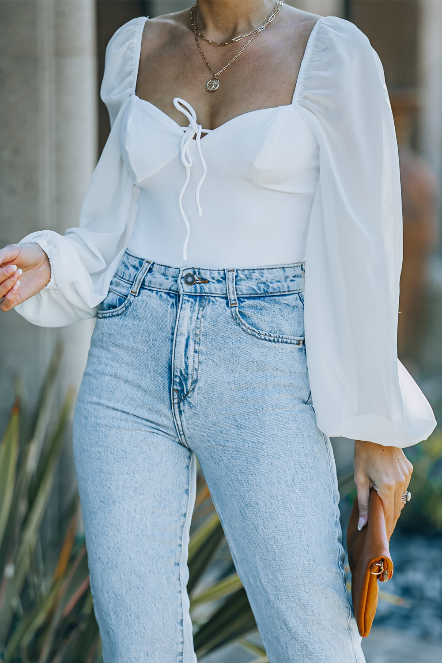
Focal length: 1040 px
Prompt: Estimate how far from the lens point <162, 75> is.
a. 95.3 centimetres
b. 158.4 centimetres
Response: b

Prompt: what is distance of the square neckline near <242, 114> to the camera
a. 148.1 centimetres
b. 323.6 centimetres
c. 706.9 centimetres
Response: a

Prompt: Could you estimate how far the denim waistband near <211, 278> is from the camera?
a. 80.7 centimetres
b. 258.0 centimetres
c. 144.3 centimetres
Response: c

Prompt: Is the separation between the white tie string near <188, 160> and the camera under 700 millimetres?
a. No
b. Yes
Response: a

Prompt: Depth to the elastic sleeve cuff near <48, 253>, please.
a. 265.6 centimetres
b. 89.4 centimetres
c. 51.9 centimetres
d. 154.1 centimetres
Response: d

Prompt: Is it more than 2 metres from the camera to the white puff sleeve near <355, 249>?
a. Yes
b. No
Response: b

